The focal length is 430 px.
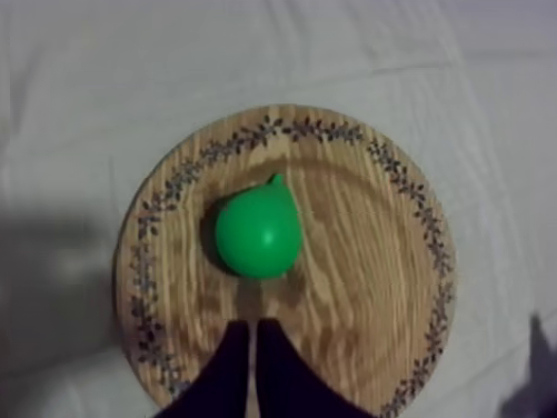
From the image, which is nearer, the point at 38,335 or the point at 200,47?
the point at 38,335

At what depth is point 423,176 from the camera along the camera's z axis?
419 mm

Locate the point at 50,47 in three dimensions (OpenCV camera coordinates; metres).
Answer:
(-0.218, -0.159, 0.353)

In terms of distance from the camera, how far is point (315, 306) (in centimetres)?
38.1

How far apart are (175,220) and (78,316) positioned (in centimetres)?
11.8

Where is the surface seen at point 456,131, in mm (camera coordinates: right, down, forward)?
(206, -89, 461)

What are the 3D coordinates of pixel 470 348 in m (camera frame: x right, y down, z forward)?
(0.216, 0.153, 0.425)

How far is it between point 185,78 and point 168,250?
16.2cm

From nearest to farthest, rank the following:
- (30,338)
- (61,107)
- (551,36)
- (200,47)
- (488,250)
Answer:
(30,338) < (61,107) < (200,47) < (488,250) < (551,36)

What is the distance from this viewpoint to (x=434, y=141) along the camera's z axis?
449 millimetres

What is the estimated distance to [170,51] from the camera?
385 mm

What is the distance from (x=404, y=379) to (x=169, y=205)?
0.280 meters

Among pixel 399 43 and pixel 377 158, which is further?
pixel 399 43

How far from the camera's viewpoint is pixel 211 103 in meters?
0.387

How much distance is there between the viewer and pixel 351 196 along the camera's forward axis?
0.406 m

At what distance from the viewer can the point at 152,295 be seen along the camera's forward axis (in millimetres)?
341

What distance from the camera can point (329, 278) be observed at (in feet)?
1.275

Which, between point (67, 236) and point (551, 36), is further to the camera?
point (551, 36)

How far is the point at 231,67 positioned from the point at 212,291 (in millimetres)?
212

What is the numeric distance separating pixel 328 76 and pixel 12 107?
312mm

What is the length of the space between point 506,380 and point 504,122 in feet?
1.042

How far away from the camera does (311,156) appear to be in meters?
0.397

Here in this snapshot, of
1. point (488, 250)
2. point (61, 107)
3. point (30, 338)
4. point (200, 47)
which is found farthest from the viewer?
point (488, 250)
